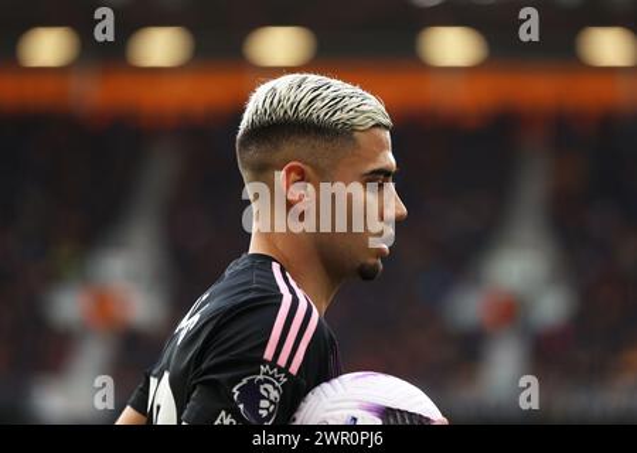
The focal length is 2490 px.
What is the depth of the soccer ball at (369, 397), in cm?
460.2
